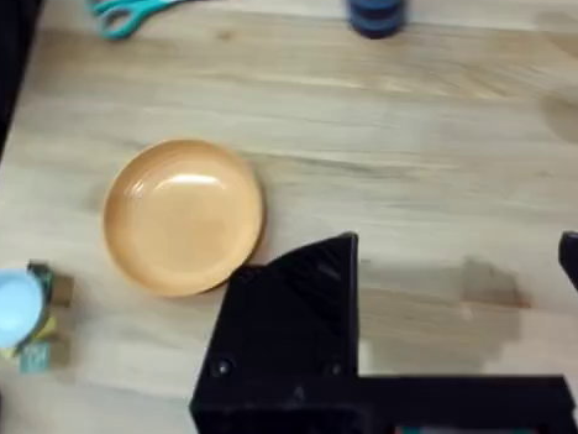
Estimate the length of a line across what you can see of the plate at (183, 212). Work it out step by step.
Actual size ≈ 18.0 cm
Opposite edges: (125, 273), (240, 158)
Size in the image = √((240 - 125)² + (273 - 158)²) = 163 px
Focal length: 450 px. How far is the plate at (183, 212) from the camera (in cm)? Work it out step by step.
Distance = focal length · actual size / size in the image = 450 · 18.0 / 163 = 49.7 cm
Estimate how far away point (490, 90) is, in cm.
52.9
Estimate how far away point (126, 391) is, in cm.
47.4
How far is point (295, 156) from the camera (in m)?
0.526
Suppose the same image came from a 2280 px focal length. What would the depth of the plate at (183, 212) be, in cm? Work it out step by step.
Distance = focal length · actual size / size in the image = 2280 · 18.0 / 163 = 251.8 cm
